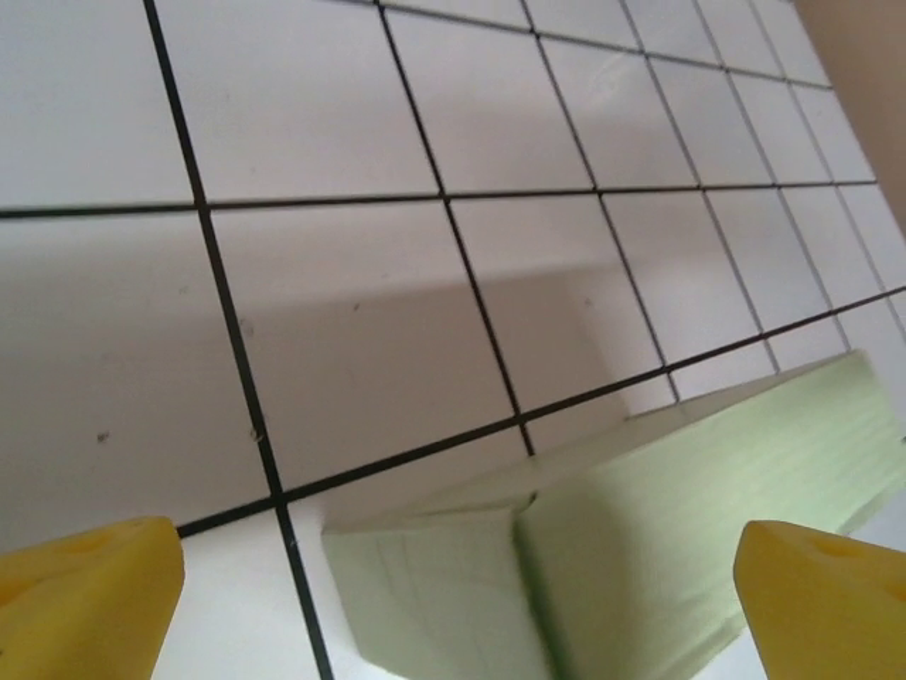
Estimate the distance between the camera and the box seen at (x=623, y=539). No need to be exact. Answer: The depth is 10 cm.
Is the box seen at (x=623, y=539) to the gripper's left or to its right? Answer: Going by the photo, right.
